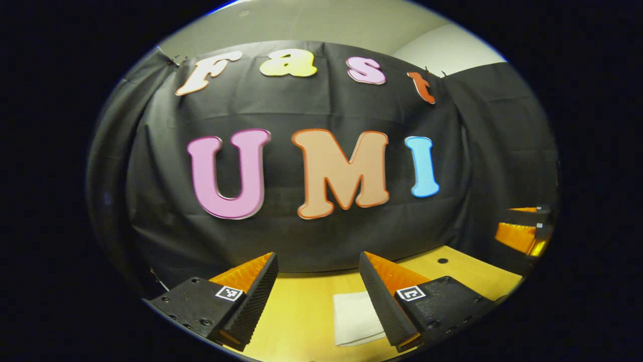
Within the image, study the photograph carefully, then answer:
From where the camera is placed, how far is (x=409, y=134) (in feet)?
1.644

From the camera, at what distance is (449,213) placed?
56.3 cm

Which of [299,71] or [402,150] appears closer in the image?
[299,71]

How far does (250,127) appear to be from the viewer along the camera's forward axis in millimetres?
366

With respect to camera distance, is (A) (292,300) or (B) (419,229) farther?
(B) (419,229)

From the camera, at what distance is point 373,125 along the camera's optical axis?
0.468 meters

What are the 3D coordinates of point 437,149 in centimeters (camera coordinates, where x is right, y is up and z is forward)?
(48.1, 16.1, 52.1)

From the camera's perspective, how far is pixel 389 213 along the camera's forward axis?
20.25 inches

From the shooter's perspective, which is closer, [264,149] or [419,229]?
[264,149]

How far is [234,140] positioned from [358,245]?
21.06 inches

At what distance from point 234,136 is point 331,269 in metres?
0.598

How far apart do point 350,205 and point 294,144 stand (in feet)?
0.869

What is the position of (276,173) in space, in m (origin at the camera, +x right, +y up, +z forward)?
(-0.117, 0.031, 0.409)

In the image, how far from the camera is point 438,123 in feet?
1.615

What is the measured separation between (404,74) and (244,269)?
845mm

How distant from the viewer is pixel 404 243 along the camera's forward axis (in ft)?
1.785

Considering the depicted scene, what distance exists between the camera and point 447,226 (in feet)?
1.901

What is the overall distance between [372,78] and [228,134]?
1.743ft

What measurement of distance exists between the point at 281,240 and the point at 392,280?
1.412ft

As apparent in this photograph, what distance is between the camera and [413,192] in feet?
1.723

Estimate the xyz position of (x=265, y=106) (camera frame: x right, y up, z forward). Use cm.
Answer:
(-14.5, 23.3, 36.3)
